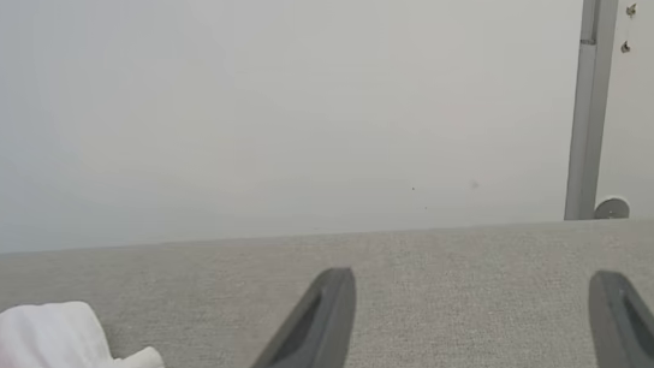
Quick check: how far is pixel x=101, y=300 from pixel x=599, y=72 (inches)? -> about 19.8in
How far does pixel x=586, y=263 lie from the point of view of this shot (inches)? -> about 14.8in
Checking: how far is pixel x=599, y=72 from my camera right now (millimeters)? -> about 595mm
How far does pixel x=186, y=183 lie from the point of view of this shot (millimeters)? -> about 621mm
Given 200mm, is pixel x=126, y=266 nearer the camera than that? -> no
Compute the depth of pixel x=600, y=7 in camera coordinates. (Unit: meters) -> about 0.557m
